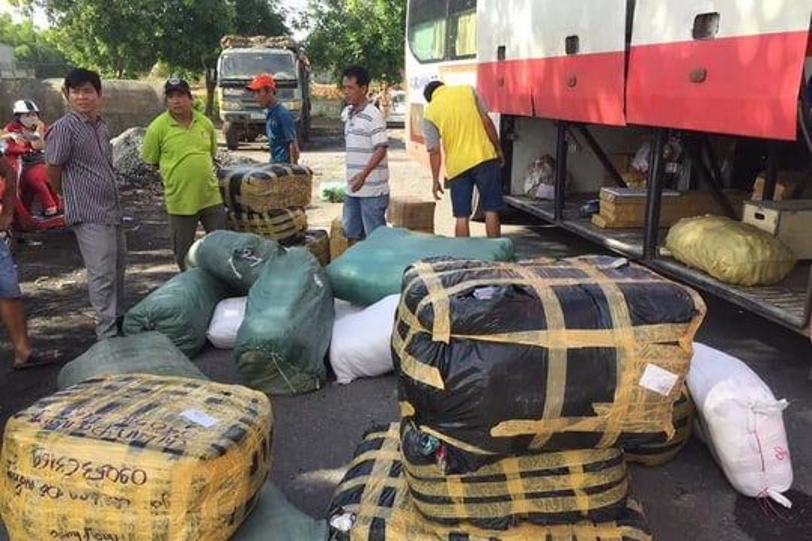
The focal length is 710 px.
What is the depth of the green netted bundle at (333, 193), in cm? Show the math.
Endpoints: (318, 192), (345, 192)
True size ≈ 36.8 cm
Size in pixels = 345 - 318 = 27 px
Distance = focal length * true size / size in pixels = 710 * 36.8 / 27 = 967.7 cm
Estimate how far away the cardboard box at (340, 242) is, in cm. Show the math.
Endpoints: (335, 218), (336, 258)
True size ≈ 33.6 cm
Size in pixels = sqrt((336 - 335)^2 + (258 - 218)^2) = 40 px
Distance = focal length * true size / size in pixels = 710 * 33.6 / 40 = 596.4 cm
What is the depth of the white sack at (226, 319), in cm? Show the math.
Endpoints: (235, 297), (217, 348)
True size ≈ 32.1 cm
Size in pixels = sqrt((235 - 217)^2 + (348 - 297)^2) = 54 px
Distance = focal length * true size / size in pixels = 710 * 32.1 / 54 = 422.1 cm
